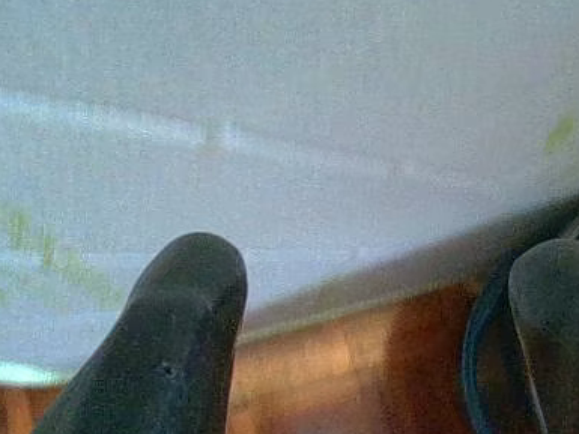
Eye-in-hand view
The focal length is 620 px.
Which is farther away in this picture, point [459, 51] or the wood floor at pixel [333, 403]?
wood floor at pixel [333, 403]

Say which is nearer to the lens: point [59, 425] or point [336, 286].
point [59, 425]

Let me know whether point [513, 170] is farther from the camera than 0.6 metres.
No.

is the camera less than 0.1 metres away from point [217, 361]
Yes.

